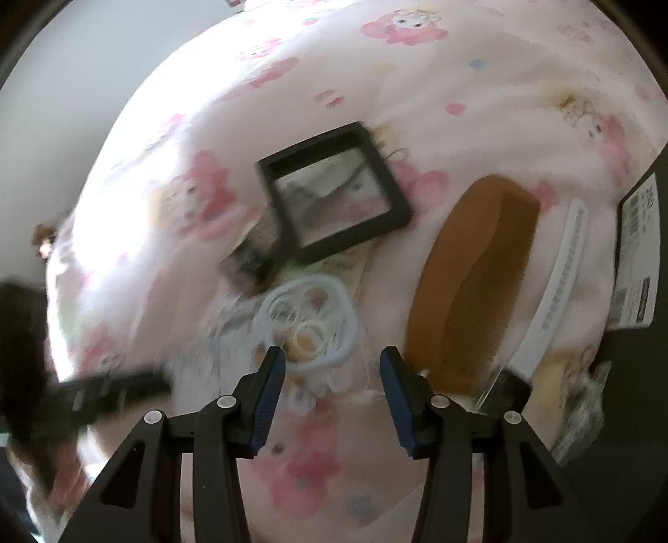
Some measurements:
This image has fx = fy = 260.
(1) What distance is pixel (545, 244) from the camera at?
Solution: 4.1in.
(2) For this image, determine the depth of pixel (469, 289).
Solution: 4.2in.
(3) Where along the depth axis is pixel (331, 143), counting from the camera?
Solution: 5.9in.
